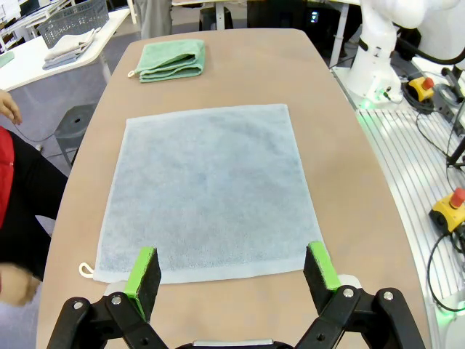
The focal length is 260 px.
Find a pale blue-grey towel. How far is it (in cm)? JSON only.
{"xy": [205, 190], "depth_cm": 42.5}
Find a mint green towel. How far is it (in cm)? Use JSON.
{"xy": [171, 59], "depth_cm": 60.7}
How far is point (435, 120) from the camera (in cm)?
72.9
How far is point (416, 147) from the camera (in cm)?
65.5
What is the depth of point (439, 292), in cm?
41.0
